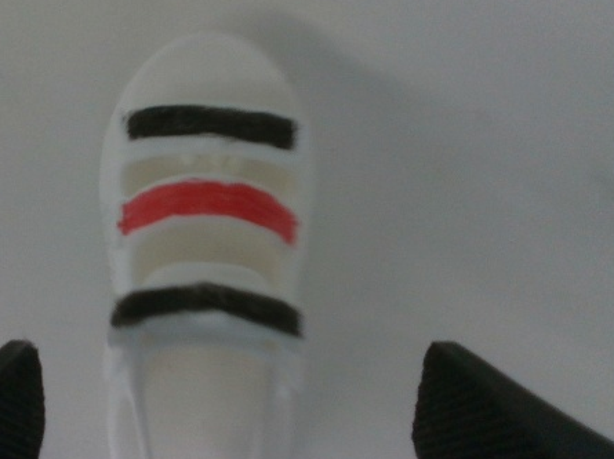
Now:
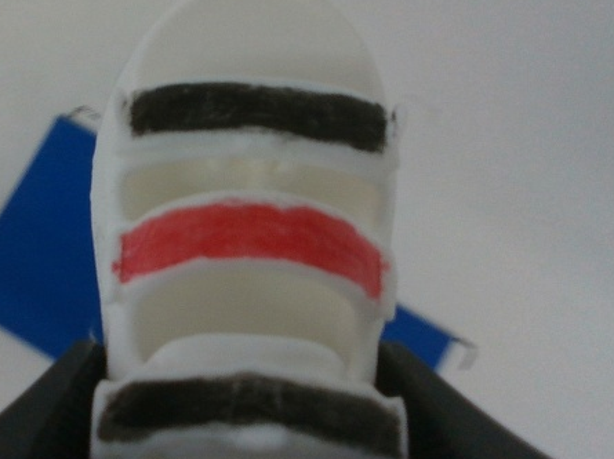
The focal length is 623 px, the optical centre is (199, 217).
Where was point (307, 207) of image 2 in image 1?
moved
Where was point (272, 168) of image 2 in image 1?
moved
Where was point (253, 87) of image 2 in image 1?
moved
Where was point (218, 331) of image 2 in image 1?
moved
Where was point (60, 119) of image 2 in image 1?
out of view
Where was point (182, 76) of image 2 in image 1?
moved
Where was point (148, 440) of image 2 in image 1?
moved
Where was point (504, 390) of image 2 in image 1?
out of view
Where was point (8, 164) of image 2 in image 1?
out of view
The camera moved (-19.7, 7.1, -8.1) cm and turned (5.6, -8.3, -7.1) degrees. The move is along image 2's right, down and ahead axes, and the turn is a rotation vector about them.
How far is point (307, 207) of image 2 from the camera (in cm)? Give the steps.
Match in image 1: it moved, so can't triangulate
Estimated depth ≈ 10.6 cm
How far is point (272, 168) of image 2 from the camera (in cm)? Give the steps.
Match in image 1: it moved, so can't triangulate
Estimated depth ≈ 10.6 cm
